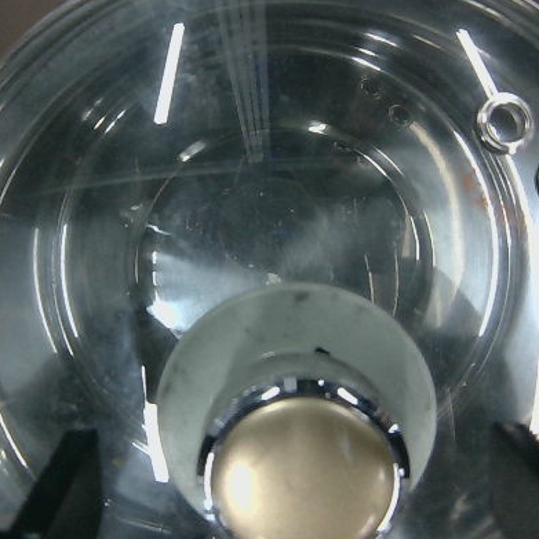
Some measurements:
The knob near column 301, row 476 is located 2.8 centimeters from the end effector's fingertips.
